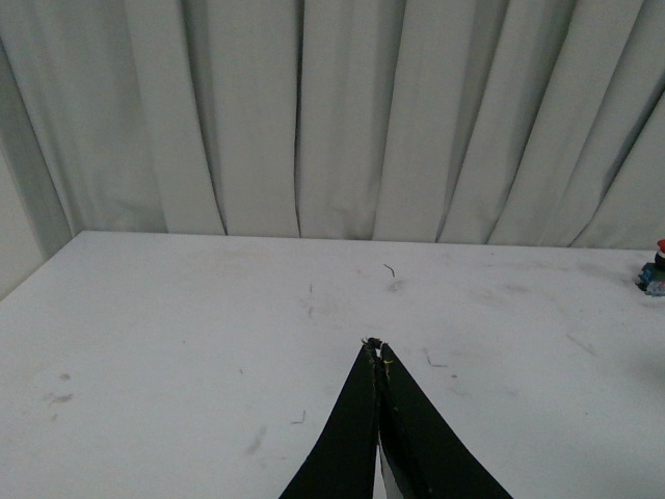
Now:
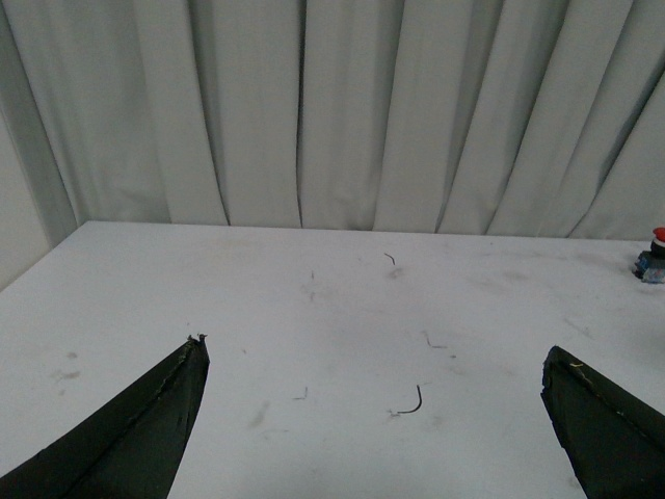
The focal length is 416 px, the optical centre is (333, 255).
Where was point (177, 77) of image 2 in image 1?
[171, 87]
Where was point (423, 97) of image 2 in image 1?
[424, 107]
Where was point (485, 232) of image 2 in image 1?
[486, 241]
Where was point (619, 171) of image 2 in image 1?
[623, 181]
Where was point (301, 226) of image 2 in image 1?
[300, 236]
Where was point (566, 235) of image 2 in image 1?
[568, 244]
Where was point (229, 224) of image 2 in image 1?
[226, 233]
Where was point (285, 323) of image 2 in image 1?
[282, 341]
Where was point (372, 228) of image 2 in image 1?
[372, 238]
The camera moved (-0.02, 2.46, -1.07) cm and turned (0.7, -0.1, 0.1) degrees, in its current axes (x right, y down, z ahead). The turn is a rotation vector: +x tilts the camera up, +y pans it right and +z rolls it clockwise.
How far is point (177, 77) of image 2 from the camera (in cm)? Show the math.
Same point in image 1: (171, 87)
Lens distortion: small
Without the rotation = (171, 87) rotated by (-0.7, 0.1, -0.1) degrees = (172, 93)
Disparity in y = 93 - 77 = 16 px
Pixels from centre = 93 - 255 = -162 px
Depth = (focal length × move down - pixels from centre × move ahead) / disparity = (416 × 2.46 - (-162) × (-1.07)) / 16 = (1023.36 - 173.34) / 16 = 850.02 / 16 = 53.1 cm
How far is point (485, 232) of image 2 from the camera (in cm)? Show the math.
Same point in image 1: (486, 241)
Lens distortion: small
Without the rotation = (486, 241) rotated by (-0.7, 0.1, -0.1) degrees = (487, 246)
Disparity in y = 246 - 232 = 14 px
Pixels from centre = 246 - 255 = -9 px
Depth = (focal length × move down - pixels from centre × move ahead) / disparity = (416 × 2.46 - (-9) × (-1.07)) / 14 = (1023.36 - 9.63) / 14 = 1013.73 / 14 = 72.4 cm
